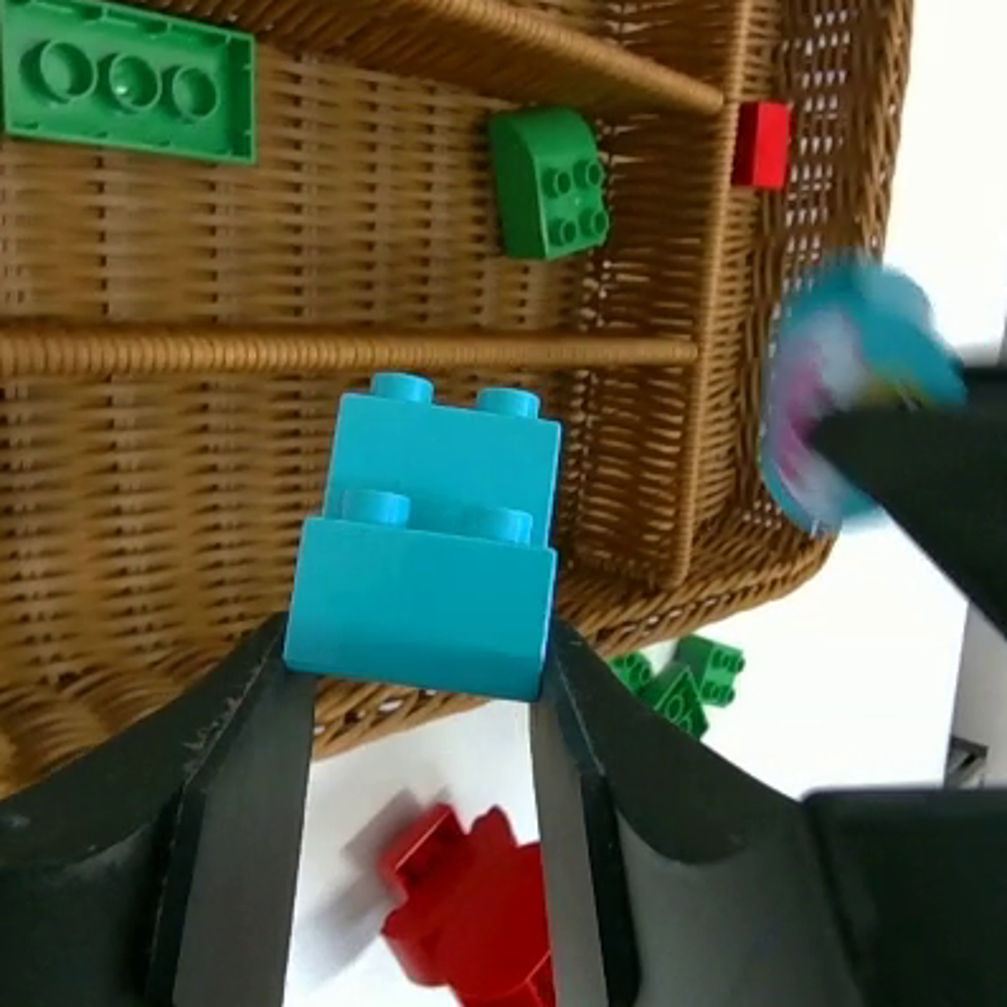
Suppose the red lego located at [465, 929] and the green brick located at [97, 72] swapped spots. In the image, which side of the green brick located at [97, 72] would the red lego located at [465, 929] then be on: right or left? Answer: left
If you set aside whichever of the green brick located at [97, 72] and the blue brick located at [424, 574] is farther from the camera, is the green brick located at [97, 72] what remains? Answer: no
If motion from the green brick located at [97, 72]'s position to the red lego located at [465, 929]'s position continued one more equal step, would it end up to the left or right of the red lego located at [465, 929]? Answer: right
Is it false that the blue brick located at [424, 574] is closer to the camera than the green brick located at [97, 72]? Answer: no
